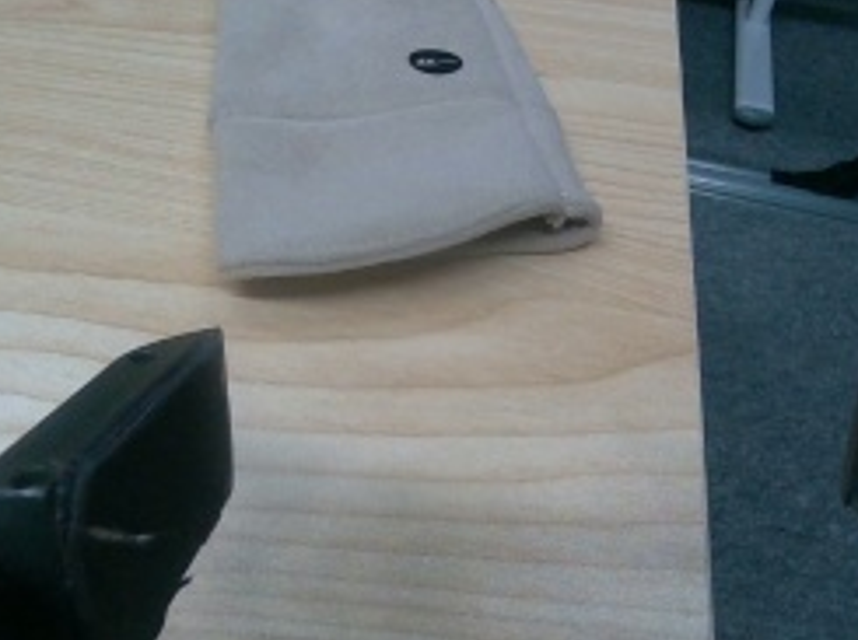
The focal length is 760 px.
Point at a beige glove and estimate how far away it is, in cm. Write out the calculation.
Position in the image: (386, 127)
Opposite edges: (214, 99), (540, 89)
Span in the image = √((540 − 214)² + (99 − 89)²) = 326 px
Real span ≈ 8.4 cm
Depth = focal length × real span / span in the image = 760 × 8.4 / 326 = 19.6 cm
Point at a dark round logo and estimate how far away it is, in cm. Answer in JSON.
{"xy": [432, 61], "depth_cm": 20.5}
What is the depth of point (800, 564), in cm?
79.3
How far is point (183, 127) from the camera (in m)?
0.198
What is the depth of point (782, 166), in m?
1.267
